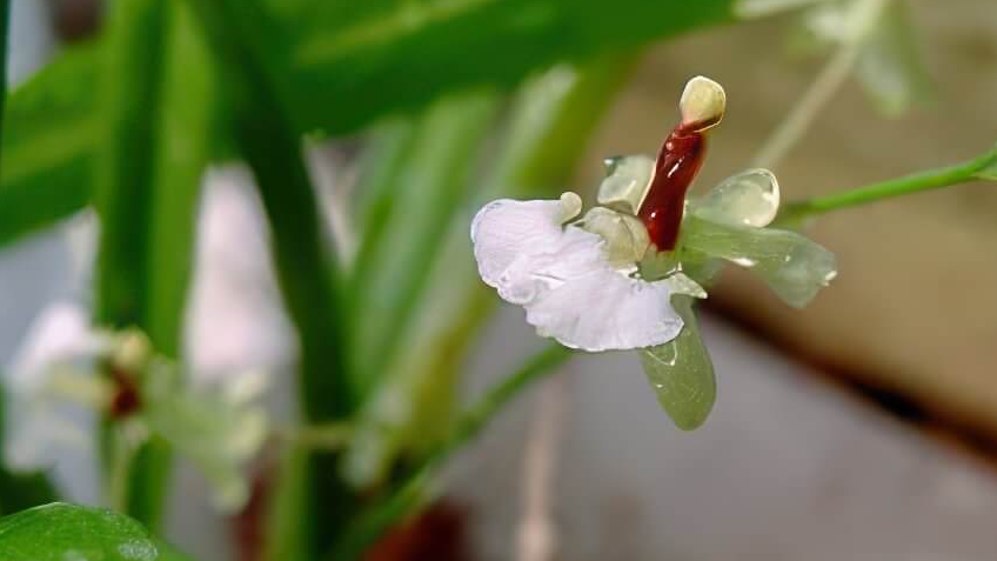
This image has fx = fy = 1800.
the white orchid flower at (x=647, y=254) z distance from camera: 3.2 inches
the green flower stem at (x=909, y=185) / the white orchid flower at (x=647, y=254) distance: 0.5 inches
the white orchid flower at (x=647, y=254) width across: 0.6 inches
